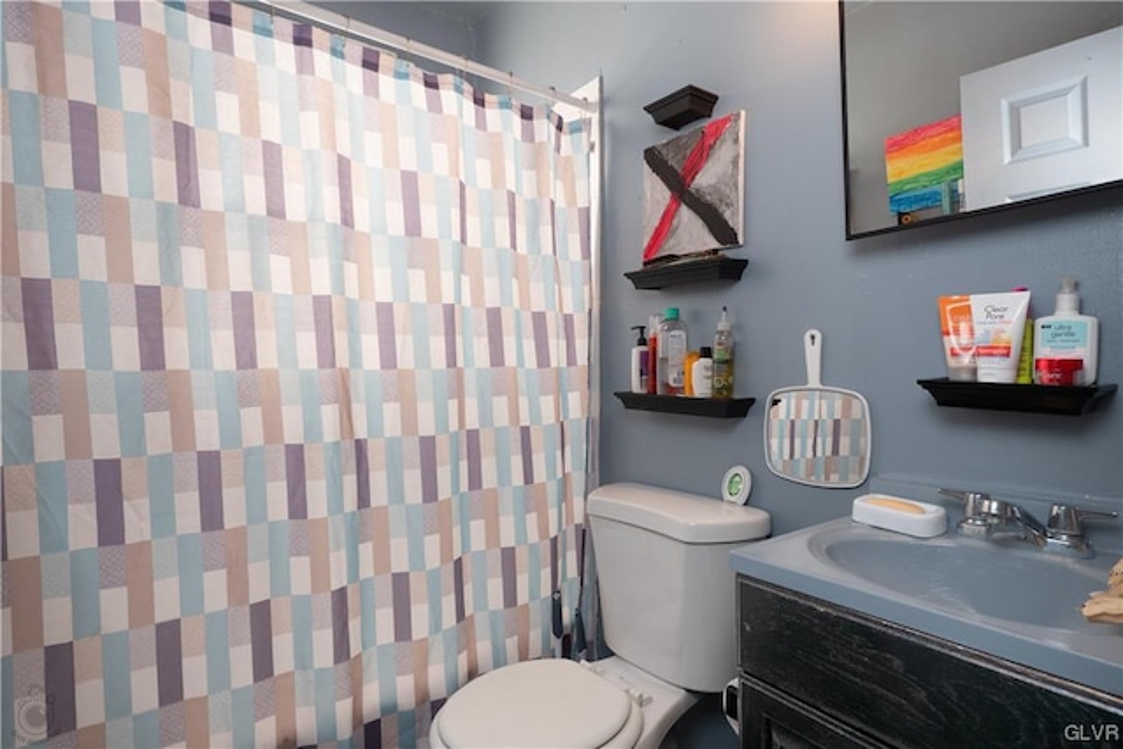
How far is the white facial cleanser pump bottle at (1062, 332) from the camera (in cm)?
89.7
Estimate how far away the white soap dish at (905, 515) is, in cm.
103.9
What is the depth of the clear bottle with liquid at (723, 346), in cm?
140.9
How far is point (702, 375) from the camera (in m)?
1.440
